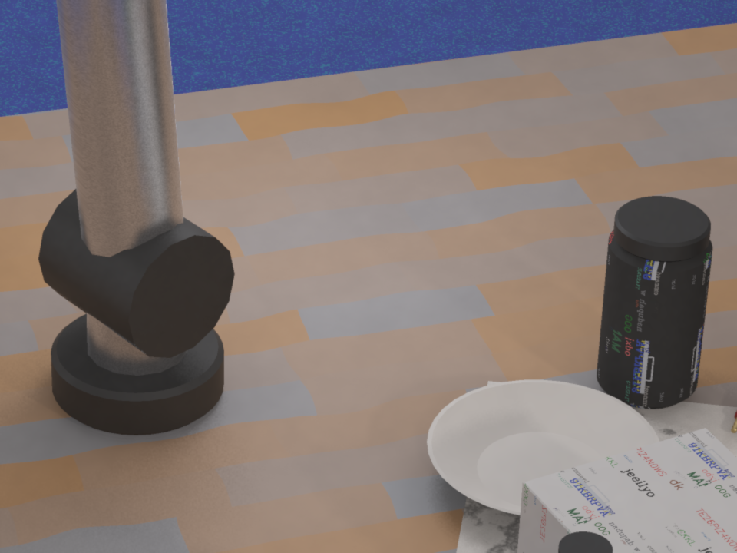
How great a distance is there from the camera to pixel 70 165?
7.333 feet

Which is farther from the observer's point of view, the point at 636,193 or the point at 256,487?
the point at 636,193

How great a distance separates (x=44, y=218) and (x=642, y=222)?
49.6cm

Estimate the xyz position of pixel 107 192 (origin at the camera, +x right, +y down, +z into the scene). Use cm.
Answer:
(-17.0, -5.5, 185.2)

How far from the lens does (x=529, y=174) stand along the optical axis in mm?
2245

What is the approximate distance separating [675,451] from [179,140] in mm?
633

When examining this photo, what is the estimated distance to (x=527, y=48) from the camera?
4106 millimetres

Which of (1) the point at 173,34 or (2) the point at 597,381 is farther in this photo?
(1) the point at 173,34

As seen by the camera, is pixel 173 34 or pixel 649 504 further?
pixel 173 34

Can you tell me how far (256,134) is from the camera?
2.286m

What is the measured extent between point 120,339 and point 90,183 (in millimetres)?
122

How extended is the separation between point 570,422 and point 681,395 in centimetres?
8.5

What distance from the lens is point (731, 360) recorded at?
2033mm

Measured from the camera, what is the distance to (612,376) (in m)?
1.969

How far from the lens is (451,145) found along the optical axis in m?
2.280

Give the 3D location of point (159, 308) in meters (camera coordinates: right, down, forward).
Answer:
(-0.139, 0.021, 1.886)

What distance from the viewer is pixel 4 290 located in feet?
6.827

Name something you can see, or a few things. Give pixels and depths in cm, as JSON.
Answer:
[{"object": "plate", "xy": [528, 436], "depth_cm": 193.7}]
